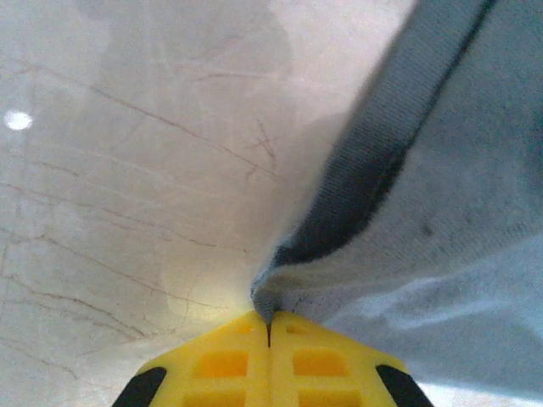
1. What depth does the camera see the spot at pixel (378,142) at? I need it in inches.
Depth: 2.8 in.
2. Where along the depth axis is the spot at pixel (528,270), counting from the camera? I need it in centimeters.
10.2 cm or so.
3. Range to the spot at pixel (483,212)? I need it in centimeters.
Close to 7.7 cm.
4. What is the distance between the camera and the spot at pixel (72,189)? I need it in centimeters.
I'd estimate 6.1 cm.
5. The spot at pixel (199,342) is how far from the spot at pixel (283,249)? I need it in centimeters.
Looks like 2.8 cm.
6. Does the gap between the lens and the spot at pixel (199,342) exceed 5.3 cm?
yes
